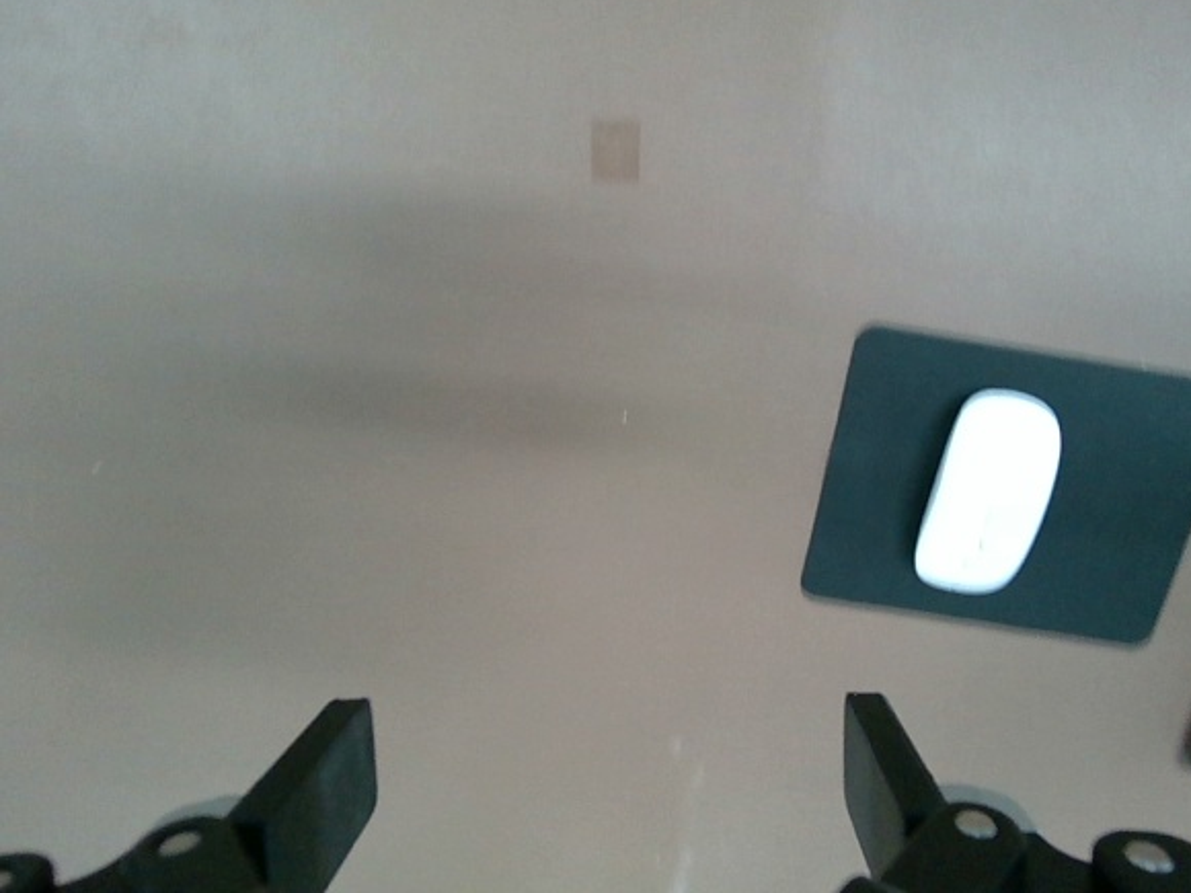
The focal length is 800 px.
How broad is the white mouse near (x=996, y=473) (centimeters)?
Approximately 6.0 centimeters.

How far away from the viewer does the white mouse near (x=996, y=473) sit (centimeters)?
The camera is 41.0 centimeters from the white mouse near (x=996, y=473).

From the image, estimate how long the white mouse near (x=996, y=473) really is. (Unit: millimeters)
Around 114 millimeters long.

